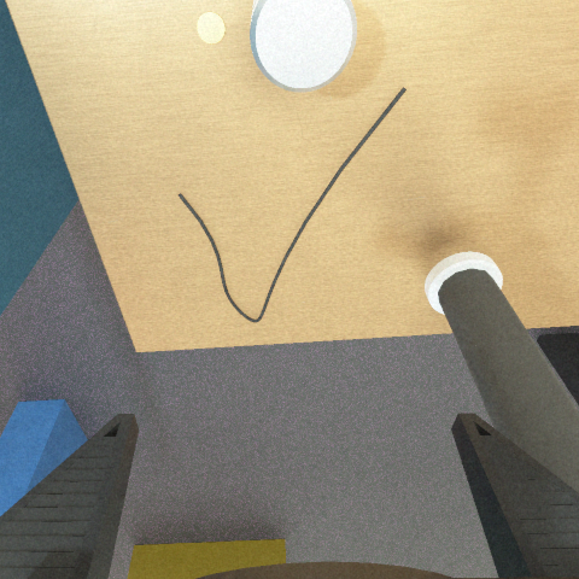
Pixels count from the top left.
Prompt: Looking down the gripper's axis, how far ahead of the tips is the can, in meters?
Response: 0.28

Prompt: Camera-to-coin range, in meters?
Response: 0.40

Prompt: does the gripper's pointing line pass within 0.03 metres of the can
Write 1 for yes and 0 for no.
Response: 0

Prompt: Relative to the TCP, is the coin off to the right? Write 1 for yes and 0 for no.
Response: 0

